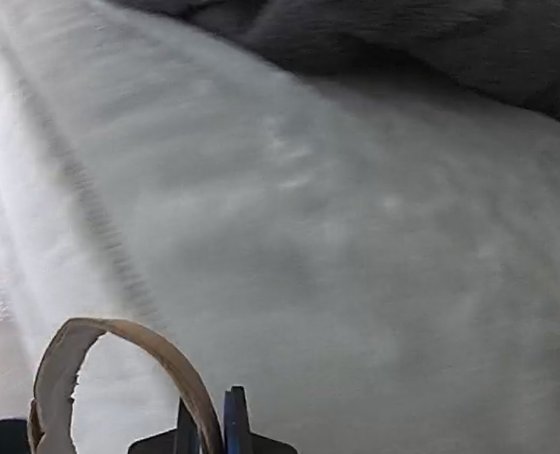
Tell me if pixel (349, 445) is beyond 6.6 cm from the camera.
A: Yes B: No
A: Yes
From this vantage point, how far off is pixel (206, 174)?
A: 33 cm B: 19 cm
B: 19 cm
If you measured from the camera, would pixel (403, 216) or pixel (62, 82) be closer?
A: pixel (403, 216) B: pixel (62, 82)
A: pixel (403, 216)
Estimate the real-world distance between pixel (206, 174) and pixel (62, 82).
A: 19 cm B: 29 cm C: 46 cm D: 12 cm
D: 12 cm
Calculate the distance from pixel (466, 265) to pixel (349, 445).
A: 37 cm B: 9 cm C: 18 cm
B: 9 cm
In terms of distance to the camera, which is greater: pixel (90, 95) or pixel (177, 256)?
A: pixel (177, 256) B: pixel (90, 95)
B: pixel (90, 95)
